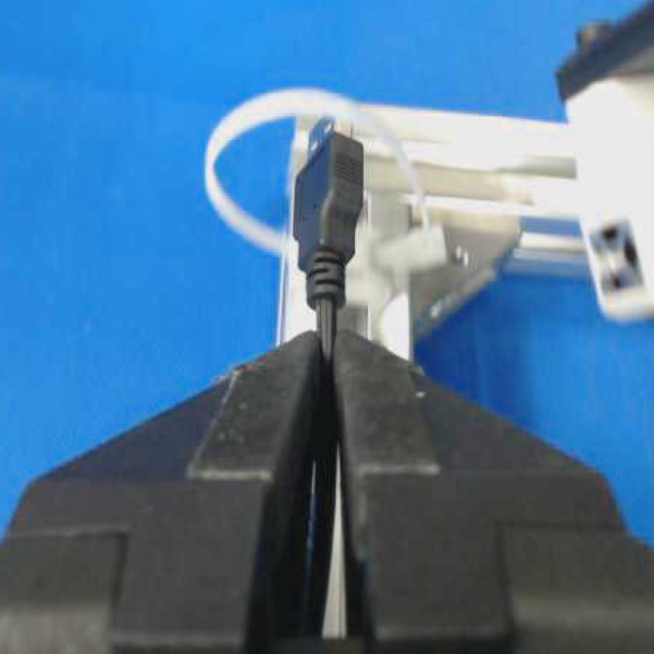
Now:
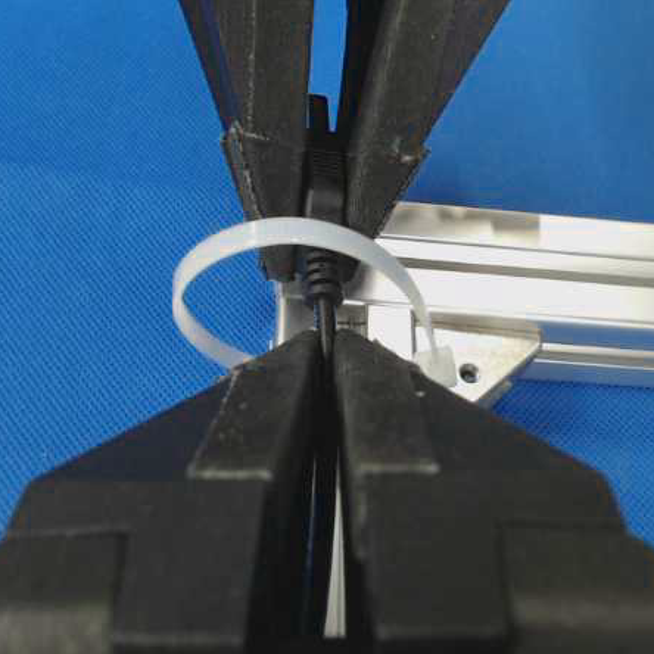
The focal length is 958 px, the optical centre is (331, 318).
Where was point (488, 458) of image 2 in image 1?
on the gripper
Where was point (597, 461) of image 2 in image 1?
[570, 344]
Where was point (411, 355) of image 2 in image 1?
[407, 238]
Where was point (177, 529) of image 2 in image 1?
on the gripper
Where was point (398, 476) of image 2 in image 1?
on the gripper
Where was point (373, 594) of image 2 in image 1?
on the gripper
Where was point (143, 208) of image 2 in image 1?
[171, 121]
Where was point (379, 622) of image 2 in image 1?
on the gripper
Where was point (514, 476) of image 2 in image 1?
on the gripper
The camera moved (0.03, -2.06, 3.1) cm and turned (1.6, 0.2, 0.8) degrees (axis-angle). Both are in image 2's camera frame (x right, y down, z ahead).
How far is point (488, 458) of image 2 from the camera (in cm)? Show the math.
Same point in image 1: it moves with the camera, so can't triangulate
Depth by eye: about 10.0 cm
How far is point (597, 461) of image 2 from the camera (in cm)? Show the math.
Same point in image 1: (570, 344)
Lens distortion: small
With the camera's turn undone = (570, 344) rotated by (-1.6, -0.2, -0.8) degrees = (567, 367)
Shift in y = 367 - 461 = -94 px
Pixels from centre = 367 - 318 = 49 px
Depth = (focal length * move down - pixels from centre * move ahead) / shift = (958 * (-2.06) - 49 * 3.1) / (-94) = (-1973.48 - 151.9) / (-94) = -2125.38 / (-94) = 22.6 cm
